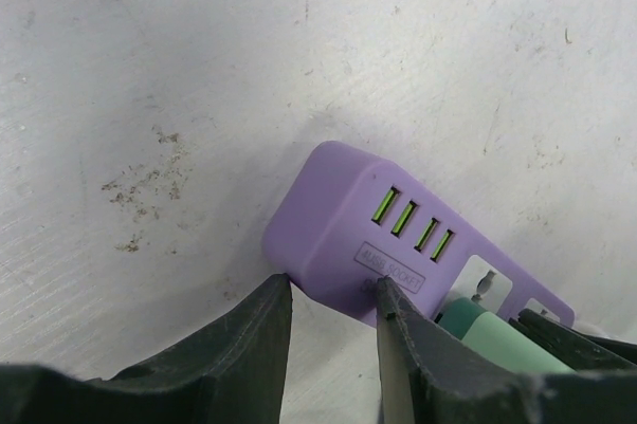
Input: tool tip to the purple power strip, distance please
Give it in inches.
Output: 0.7
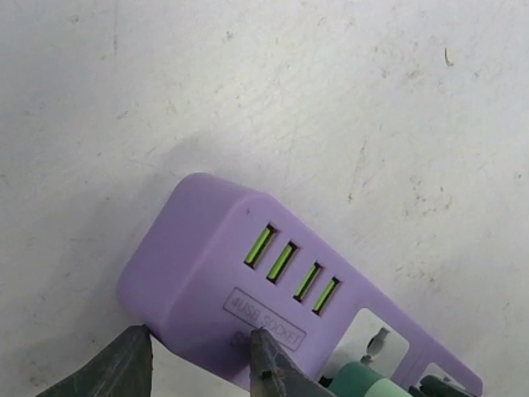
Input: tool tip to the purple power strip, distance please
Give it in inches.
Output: 0.7
